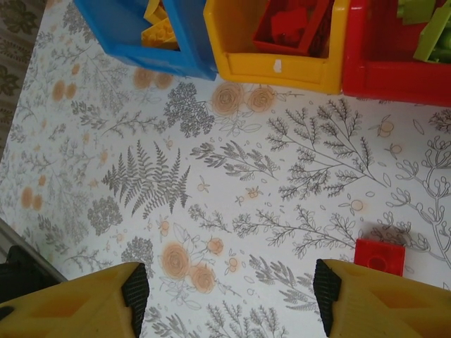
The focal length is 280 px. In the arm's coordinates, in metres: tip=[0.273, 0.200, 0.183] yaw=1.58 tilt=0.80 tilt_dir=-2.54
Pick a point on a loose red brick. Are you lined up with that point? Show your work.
Loose red brick: at (379, 255)
Where the gripper would land, going straight down: (326, 241)
Offset right in the picture: about 0.040 m
Offset up in the picture: about -0.008 m
Picture right, in the arm's axes = (cos(yaw), sin(yaw)) = (cos(1.58), sin(1.58)) = (-0.009, 1.000)
Picture up, in the arm's axes = (-sin(yaw), cos(yaw)) = (-1.000, -0.009)
Move = offset right * picture right + offset up * picture up = 0.040 * (-0.009, 1.000) + (-0.008) * (-1.000, -0.009) = (0.008, 0.040) m
New position = tip + move = (0.273, 0.200) + (0.008, 0.040) = (0.281, 0.240) m
Distance to move = sqrt(0.008^2 + 0.040^2) = 0.041 m
Lined up (within 0.02 m)? 0.041 >= 0.02, so no
